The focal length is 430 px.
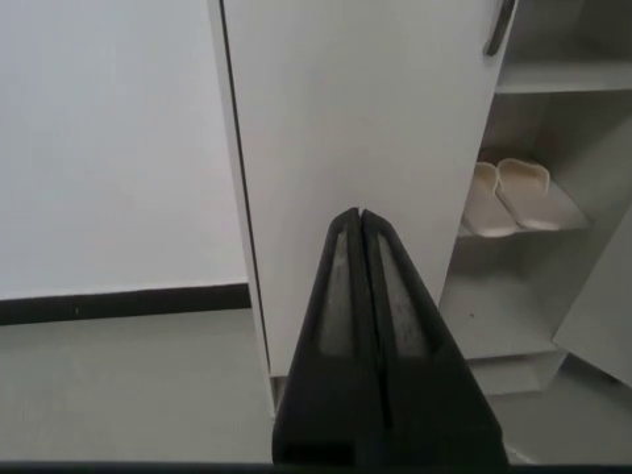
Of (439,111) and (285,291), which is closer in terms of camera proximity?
(439,111)

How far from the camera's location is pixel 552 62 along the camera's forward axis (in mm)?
582

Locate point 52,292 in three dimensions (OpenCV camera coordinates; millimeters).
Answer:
(-568, 121, 933)

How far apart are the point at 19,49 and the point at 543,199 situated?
0.837 m

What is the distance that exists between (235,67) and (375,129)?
159mm

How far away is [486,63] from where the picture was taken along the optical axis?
0.432m

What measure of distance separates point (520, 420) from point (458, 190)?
1.826ft

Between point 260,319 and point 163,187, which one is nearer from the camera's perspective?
point 260,319

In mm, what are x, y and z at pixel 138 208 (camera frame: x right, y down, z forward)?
(-336, -54, 827)

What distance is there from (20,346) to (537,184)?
1.079 m

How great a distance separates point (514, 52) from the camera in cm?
61.0

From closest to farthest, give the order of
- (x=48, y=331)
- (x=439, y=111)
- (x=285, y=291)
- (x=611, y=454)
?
1. (x=439, y=111)
2. (x=285, y=291)
3. (x=611, y=454)
4. (x=48, y=331)

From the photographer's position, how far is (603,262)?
2.153 feet

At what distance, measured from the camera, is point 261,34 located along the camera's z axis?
1.287 ft

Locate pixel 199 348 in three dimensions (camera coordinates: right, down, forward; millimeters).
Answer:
(-250, 240, 929)

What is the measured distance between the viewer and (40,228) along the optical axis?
832 mm

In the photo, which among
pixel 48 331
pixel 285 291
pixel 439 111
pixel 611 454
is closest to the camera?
pixel 439 111

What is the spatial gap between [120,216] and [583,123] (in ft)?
2.746

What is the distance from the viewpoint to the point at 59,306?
94.6cm

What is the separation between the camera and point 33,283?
0.914 meters

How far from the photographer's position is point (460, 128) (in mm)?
474

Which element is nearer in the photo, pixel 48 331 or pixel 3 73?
pixel 3 73

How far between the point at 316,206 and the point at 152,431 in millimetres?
576
